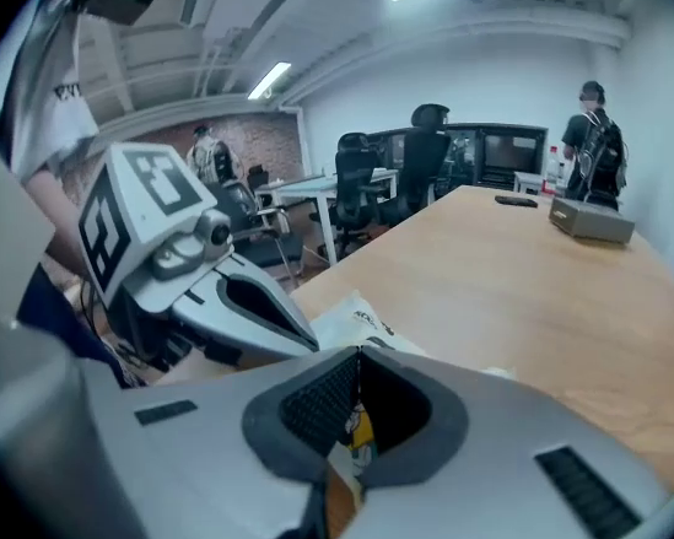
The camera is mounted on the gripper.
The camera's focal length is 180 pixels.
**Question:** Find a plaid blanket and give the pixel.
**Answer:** I don't see any plaid blanket in this image.

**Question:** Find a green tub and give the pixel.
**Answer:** There isn't a green tub in this view.

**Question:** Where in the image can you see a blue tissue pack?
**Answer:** There isn't a blue tissue pack in this view.

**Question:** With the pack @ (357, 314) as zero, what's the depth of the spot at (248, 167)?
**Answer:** 3.41 metres.

